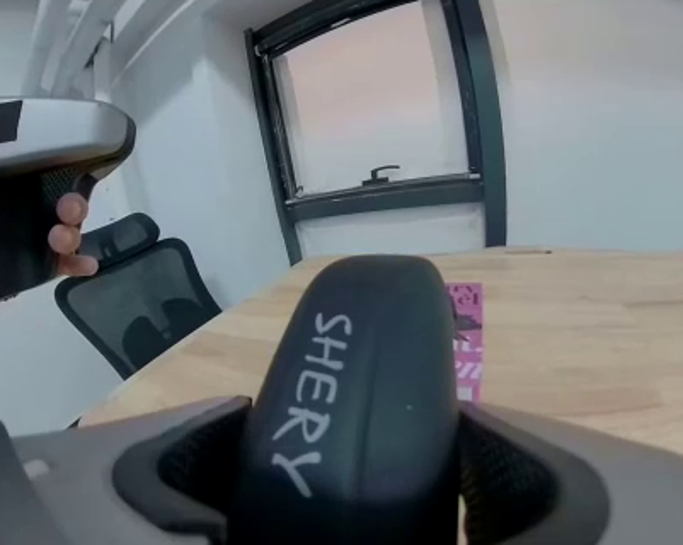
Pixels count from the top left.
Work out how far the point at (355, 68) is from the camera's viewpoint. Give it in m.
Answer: 0.903 m
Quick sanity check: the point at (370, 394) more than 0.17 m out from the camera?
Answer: nope
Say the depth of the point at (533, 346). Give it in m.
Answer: 0.281 m
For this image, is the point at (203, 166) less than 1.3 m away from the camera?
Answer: yep
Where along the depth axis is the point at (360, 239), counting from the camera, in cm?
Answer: 117.9 cm
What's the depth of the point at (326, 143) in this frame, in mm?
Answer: 1089 mm
